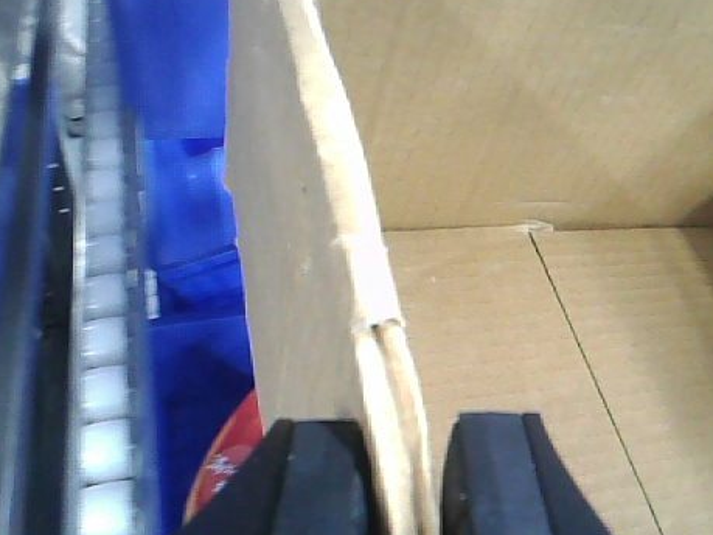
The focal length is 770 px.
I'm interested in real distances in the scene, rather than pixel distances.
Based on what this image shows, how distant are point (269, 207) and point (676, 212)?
29.7 cm

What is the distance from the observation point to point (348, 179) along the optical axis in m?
0.119

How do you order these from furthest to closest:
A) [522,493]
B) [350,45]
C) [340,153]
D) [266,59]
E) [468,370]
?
1. [468,370]
2. [350,45]
3. [266,59]
4. [340,153]
5. [522,493]

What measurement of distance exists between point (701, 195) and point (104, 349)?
1.155ft

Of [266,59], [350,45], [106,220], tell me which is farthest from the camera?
[106,220]

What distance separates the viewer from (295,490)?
0.294ft

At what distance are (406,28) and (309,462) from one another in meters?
0.220

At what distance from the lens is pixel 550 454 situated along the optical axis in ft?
0.317

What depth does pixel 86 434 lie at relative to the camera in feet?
1.403

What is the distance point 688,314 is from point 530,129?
139mm

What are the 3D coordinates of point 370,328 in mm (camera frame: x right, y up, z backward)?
(2, -8, -105)

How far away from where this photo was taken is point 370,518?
0.303 ft

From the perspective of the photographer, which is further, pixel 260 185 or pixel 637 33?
pixel 637 33

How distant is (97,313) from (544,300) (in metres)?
0.272

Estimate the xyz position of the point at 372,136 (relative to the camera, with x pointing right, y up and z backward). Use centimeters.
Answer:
(0.7, 5.7, -32.8)

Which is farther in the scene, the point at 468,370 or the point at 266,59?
the point at 468,370

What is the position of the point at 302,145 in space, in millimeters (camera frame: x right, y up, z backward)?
(-10, 22, -136)

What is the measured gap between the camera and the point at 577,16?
11.43 inches

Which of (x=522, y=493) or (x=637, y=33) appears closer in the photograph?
(x=522, y=493)

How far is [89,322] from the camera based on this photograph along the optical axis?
473 millimetres

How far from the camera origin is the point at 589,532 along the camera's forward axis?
83mm

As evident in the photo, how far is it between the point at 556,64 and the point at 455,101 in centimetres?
4.4

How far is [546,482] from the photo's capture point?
3.59 inches
